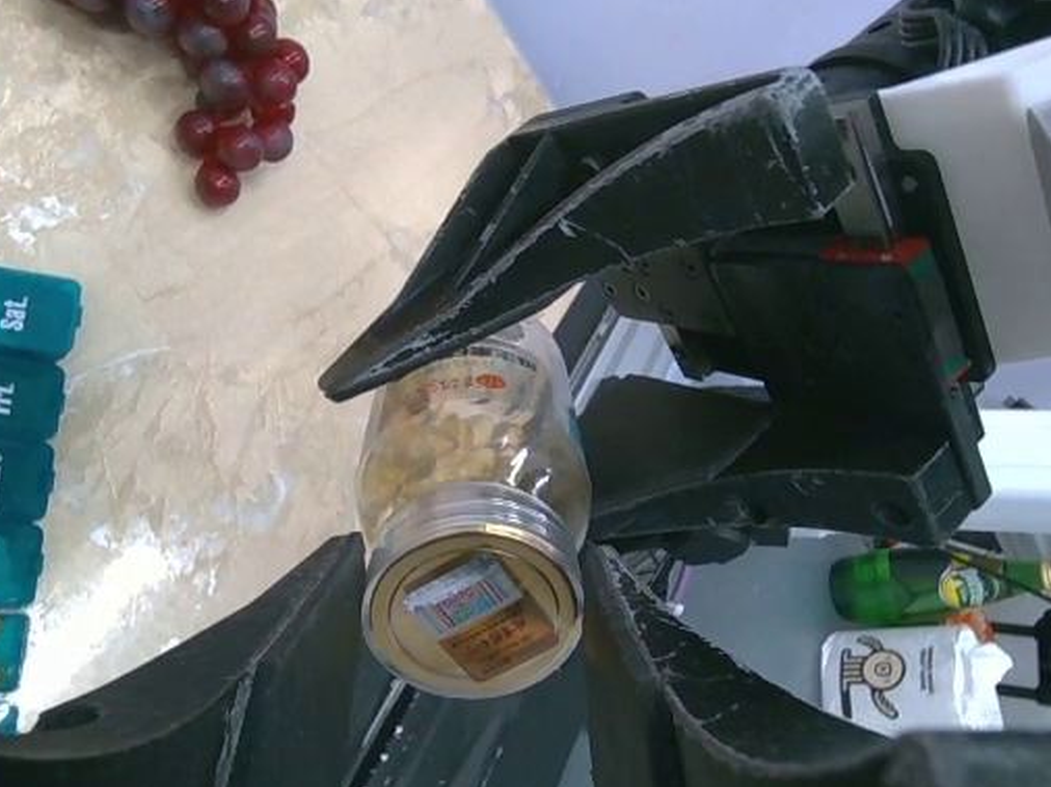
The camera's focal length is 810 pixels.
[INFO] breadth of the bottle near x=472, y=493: 4.6 cm
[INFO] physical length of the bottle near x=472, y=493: 7.3 cm
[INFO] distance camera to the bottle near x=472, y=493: 14.3 cm
